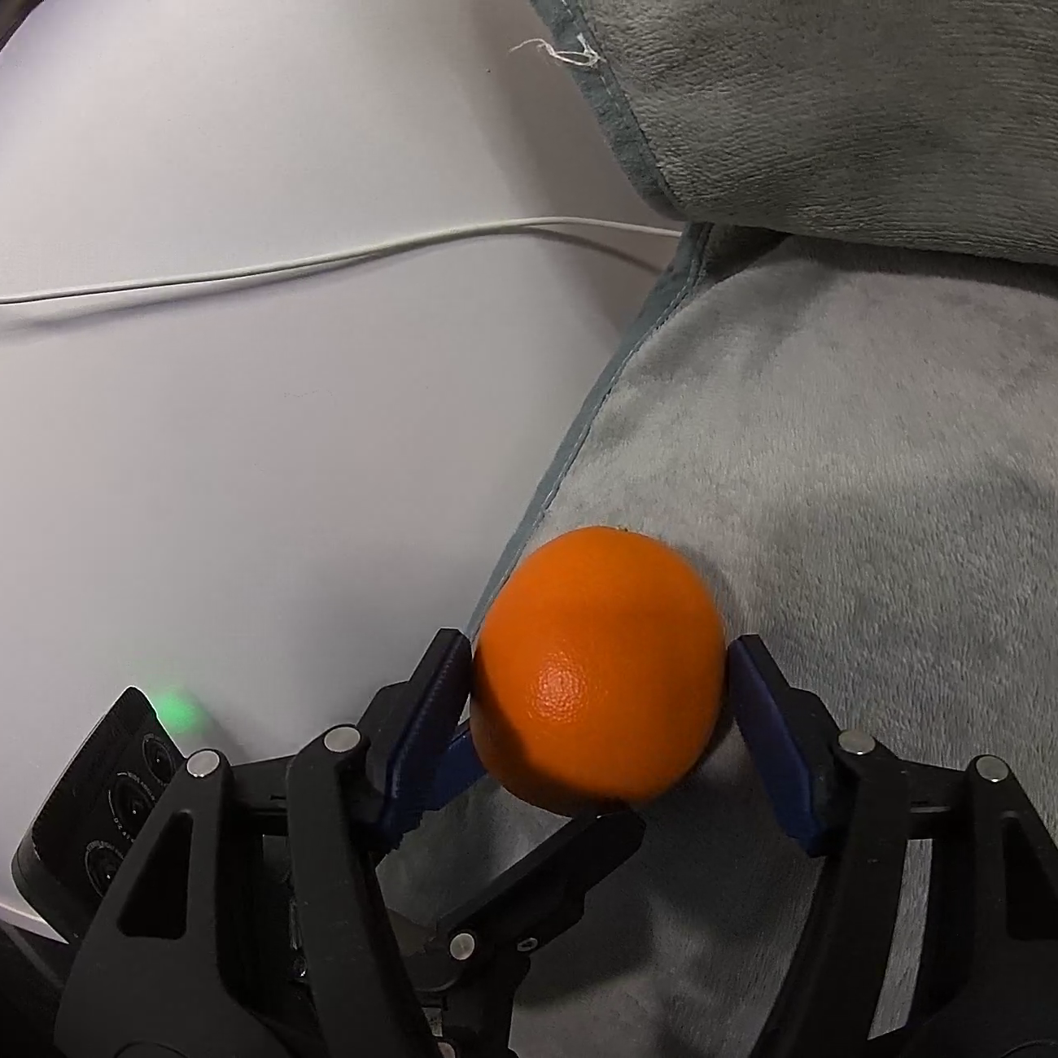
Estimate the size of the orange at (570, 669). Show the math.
Physical span ≈ 5.7 cm
Endpoints: (473, 664), (725, 678)
Apparent span = sqrt((725 - 473)^2 + (678 - 664)^2) = 252 px
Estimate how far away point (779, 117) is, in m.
0.086
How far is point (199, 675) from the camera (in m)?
0.151
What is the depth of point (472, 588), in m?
0.221
